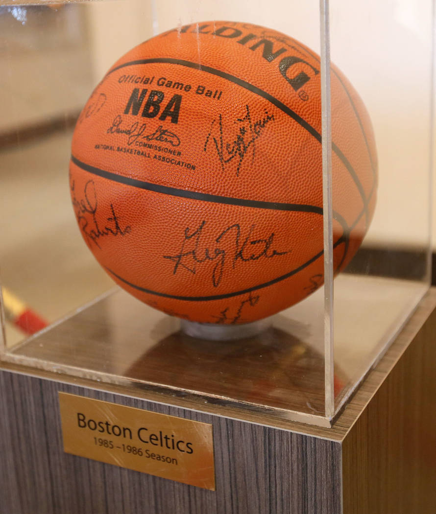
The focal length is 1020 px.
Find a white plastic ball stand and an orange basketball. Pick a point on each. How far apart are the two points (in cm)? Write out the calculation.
White plastic ball stand: at (224, 330), depth ≈ 86.1 cm
Orange basketball: at (220, 172), depth ≈ 73.5 cm
Difference across the image ≈ 12.3 cm
Depth difference = 86.1 - 73.5 = 12.6 cm
Total distance = sqrt(difference across the image^2 + depth difference^2) = sqrt(12.3^2 + 12.6^2) = 17.6 cm
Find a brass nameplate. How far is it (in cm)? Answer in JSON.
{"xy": [137, 440], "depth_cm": 80.0}
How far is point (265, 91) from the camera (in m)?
0.742
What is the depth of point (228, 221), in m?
0.742
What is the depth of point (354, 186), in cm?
76.2
